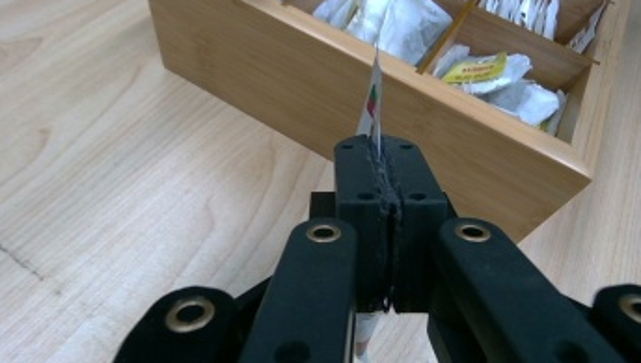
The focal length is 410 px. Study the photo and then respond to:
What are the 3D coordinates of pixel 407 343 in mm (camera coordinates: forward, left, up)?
(179, -39, -73)

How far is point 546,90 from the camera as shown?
0.201 metres

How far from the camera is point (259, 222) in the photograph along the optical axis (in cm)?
20.5

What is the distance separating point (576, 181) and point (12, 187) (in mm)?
253

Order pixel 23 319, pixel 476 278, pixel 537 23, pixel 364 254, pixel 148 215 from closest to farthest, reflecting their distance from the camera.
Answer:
1. pixel 476 278
2. pixel 364 254
3. pixel 23 319
4. pixel 148 215
5. pixel 537 23

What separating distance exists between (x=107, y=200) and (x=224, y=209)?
0.184 feet

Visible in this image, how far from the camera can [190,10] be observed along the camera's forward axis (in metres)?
0.207

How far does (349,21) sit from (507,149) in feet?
0.322

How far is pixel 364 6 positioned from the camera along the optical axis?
0.674 feet

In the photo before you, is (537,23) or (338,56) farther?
(537,23)

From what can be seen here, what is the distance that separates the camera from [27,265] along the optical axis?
181 millimetres

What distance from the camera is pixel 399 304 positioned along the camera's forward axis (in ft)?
0.295

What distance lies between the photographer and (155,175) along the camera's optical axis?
0.213m

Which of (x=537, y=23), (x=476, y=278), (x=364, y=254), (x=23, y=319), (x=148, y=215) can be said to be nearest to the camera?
(x=476, y=278)

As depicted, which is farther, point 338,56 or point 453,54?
point 453,54

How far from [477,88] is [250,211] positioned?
0.403ft

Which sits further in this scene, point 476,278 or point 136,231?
point 136,231

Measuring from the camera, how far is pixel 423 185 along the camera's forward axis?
0.300 feet

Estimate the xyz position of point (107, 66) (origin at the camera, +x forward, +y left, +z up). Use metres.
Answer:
(0.252, 0.129, 0.070)

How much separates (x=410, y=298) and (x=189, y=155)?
16.6cm

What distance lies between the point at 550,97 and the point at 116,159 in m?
0.224

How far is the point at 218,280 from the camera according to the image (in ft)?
0.612

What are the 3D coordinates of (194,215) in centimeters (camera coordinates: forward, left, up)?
(20.3, 6.2, -1.7)
